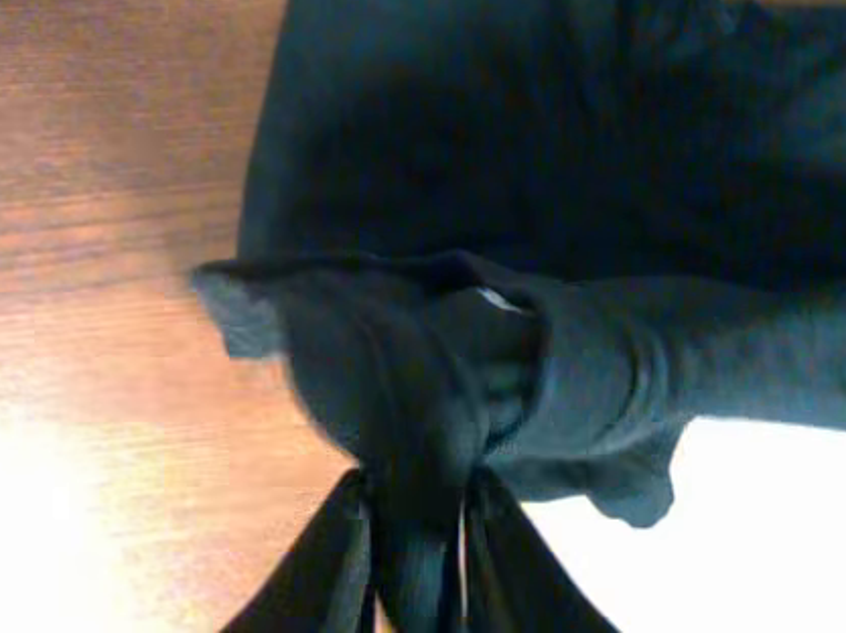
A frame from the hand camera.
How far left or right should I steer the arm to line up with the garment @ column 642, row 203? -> Right 8.6 cm.
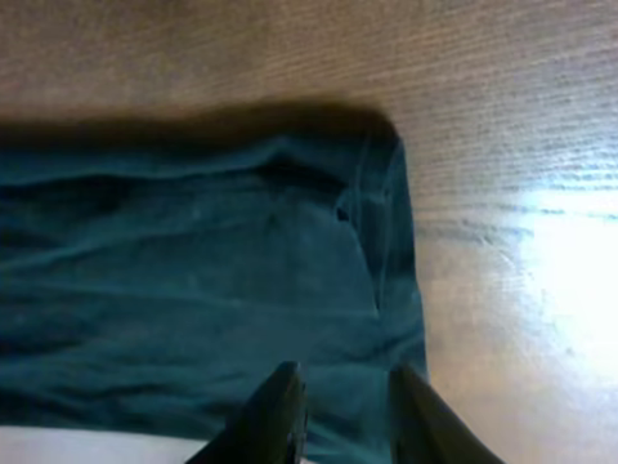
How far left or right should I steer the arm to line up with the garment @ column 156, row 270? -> Left 8.5 cm.
